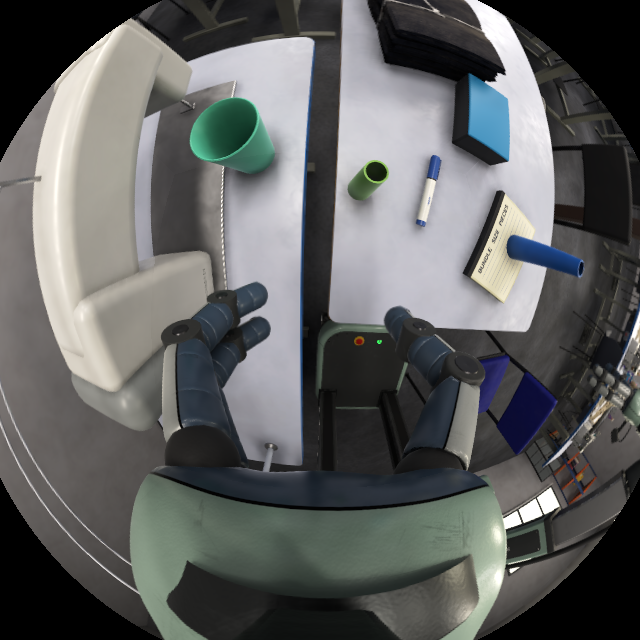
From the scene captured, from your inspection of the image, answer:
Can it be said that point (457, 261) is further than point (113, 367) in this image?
Yes

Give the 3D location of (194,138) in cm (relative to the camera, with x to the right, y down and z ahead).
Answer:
(-15.5, -22.5, 16.6)

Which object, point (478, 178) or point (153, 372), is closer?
point (153, 372)

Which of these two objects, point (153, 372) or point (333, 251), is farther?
point (333, 251)

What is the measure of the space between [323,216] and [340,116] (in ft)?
2.547

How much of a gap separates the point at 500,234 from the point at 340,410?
5.090 feet

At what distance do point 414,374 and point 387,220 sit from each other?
1.339 m

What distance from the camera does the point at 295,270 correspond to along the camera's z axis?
0.364 m

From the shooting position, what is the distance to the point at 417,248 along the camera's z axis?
33.8 cm

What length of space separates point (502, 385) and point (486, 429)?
779mm

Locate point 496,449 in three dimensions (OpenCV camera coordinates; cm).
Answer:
(273.6, 200.8, 209.3)

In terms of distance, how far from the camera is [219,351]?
0.098 m

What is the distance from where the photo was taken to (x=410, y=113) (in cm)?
22.8

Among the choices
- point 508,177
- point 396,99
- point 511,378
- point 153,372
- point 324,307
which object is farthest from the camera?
point 511,378

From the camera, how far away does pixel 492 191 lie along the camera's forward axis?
0.273 m

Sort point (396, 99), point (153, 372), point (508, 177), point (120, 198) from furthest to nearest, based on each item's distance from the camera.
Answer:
1. point (508, 177)
2. point (396, 99)
3. point (153, 372)
4. point (120, 198)

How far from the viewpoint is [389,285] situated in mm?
370

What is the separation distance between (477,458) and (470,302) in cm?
344.4

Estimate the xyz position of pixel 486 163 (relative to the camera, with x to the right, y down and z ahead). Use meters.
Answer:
(0.327, -0.307, 0.250)

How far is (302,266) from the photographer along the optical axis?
14.84 inches

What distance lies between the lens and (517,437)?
2.067 ft

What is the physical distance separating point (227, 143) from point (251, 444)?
77.8 cm

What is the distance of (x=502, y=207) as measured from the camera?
0.884 ft
